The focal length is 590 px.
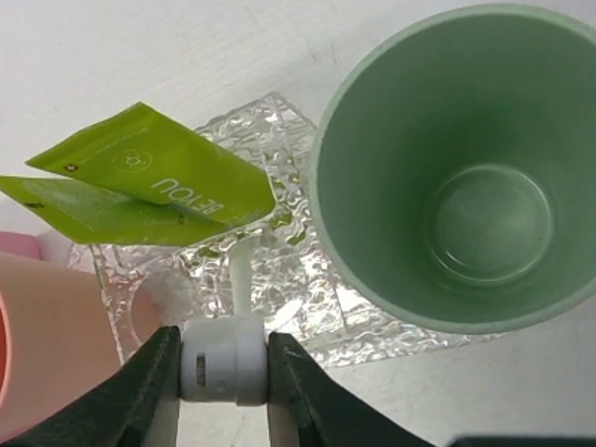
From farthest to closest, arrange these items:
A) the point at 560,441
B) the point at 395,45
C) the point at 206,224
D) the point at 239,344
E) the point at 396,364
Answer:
the point at 396,364 → the point at 206,224 → the point at 395,45 → the point at 239,344 → the point at 560,441

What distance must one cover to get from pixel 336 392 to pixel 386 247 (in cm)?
12.3

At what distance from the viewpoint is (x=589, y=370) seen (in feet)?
0.866

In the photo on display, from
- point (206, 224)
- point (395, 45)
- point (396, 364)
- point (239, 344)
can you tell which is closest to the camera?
point (239, 344)

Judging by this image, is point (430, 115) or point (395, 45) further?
point (430, 115)

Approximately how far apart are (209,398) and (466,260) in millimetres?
178

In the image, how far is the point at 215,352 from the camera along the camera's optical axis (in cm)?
13.3

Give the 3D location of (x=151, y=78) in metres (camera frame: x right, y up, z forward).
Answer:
(-0.088, 0.087, 0.353)

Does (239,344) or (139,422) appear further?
(239,344)

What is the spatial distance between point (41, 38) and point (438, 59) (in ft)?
0.990

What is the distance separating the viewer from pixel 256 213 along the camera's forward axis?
24.9 centimetres

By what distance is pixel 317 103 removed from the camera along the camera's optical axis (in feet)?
1.042

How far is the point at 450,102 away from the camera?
0.213 m

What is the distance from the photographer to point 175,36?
1.148 feet

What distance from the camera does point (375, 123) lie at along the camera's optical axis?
0.197m

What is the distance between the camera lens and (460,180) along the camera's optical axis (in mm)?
284

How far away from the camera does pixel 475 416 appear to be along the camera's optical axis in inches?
10.86

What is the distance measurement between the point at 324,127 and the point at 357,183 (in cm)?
3.3

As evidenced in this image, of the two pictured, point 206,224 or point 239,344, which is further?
point 206,224

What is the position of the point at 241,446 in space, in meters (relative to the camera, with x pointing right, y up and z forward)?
(-0.031, -0.121, 0.310)

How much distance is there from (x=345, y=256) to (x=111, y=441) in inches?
4.24

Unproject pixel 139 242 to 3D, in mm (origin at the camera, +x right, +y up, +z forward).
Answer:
(-62, -8, 225)

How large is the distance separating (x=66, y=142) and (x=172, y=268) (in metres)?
0.099
